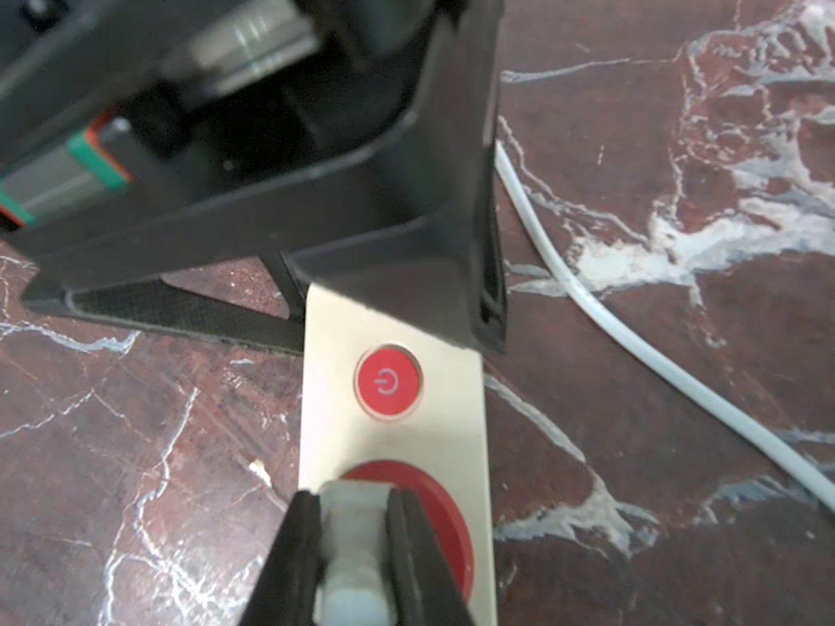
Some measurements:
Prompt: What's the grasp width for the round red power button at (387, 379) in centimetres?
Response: roughly 1.6 cm

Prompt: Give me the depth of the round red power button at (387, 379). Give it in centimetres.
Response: roughly 11.4 cm

